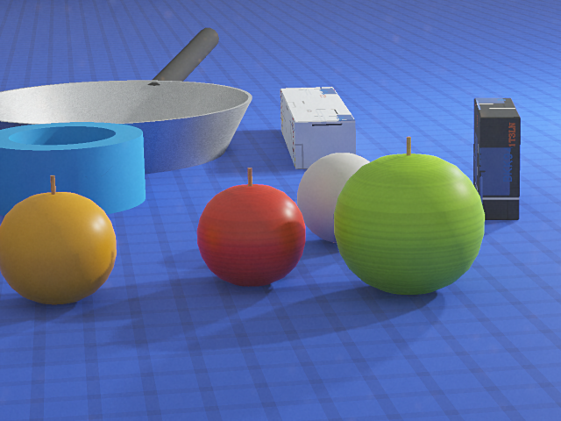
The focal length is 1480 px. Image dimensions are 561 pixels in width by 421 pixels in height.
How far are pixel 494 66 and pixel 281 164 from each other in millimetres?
620

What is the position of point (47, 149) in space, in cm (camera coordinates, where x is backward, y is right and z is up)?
(-100.1, -15.8, 4.1)

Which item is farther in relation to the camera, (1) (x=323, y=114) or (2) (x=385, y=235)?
(1) (x=323, y=114)

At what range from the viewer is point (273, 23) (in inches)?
89.29

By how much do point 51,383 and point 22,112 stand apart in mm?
648

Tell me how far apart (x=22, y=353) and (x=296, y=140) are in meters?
0.465

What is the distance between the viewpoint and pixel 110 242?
799 mm

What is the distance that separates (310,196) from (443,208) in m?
0.145

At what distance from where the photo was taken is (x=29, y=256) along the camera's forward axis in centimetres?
77.9

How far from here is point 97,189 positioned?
1013mm

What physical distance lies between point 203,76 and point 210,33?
0.218 meters

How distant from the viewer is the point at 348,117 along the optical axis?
116.6 cm

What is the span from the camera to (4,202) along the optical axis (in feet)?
3.344

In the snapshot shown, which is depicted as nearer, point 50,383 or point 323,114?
point 50,383

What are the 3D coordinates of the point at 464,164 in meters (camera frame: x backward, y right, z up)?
(-1.167, 0.145, 0.036)

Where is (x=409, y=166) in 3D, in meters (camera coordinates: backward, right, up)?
(-0.789, 0.069, 0.024)

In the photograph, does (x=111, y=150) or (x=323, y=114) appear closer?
(x=111, y=150)

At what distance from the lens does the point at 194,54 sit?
4.669 ft

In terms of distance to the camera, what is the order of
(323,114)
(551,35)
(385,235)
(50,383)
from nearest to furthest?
1. (50,383)
2. (385,235)
3. (323,114)
4. (551,35)

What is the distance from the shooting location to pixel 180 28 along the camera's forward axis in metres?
2.219

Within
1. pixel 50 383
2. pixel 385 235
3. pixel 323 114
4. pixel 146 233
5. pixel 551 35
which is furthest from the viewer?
pixel 551 35

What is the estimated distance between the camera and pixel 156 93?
1.337 meters

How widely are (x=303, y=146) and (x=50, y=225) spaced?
0.405 metres
